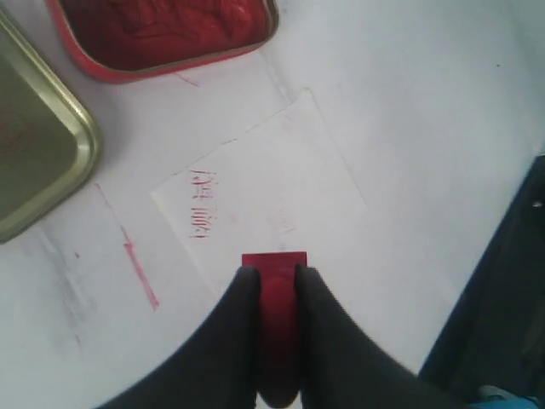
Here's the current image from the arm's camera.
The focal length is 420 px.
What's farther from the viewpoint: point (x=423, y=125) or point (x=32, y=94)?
point (x=423, y=125)
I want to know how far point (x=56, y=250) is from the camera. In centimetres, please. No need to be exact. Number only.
21
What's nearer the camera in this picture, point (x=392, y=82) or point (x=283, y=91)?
point (x=283, y=91)
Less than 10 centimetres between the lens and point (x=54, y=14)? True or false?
False
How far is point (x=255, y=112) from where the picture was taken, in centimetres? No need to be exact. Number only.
29
